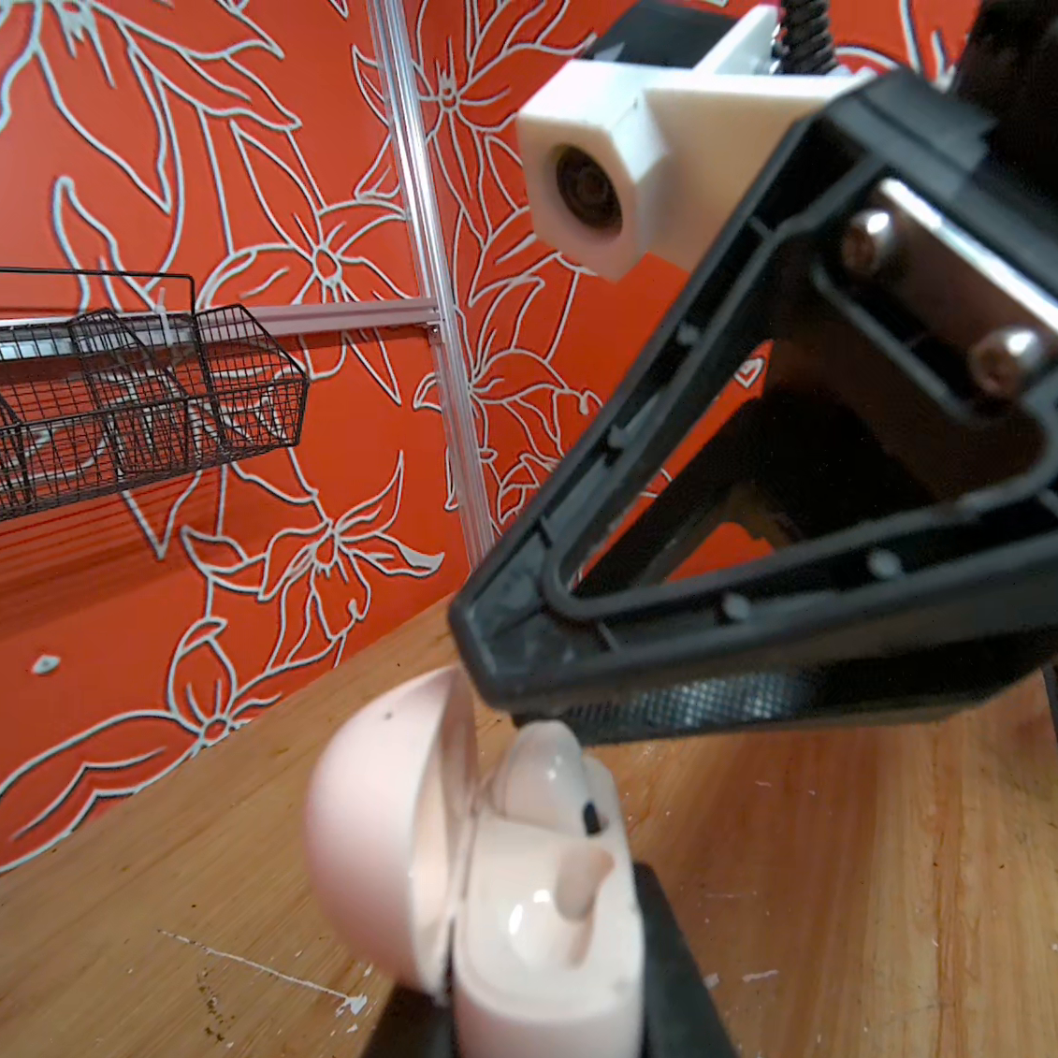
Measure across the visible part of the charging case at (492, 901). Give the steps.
True size ≈ 3.4 cm
Edges: (338, 933), (632, 874)
Apparent size = sqrt((632 - 338)^2 + (933 - 874)^2) = 300 px
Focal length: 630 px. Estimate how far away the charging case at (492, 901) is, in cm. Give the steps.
Depth = focal length * true size / apparent size = 630 * 3.4 / 300 = 7.1 cm
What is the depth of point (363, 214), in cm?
83.8
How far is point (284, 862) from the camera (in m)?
0.47
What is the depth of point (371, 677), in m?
0.73
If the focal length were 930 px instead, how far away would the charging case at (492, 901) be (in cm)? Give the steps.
Depth = focal length * true size / apparent size = 930 * 3.4 / 300 = 10.5 cm
